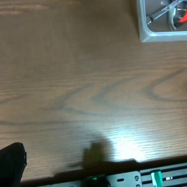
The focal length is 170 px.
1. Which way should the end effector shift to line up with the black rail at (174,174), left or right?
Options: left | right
right
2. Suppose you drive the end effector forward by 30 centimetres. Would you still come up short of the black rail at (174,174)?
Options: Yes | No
No
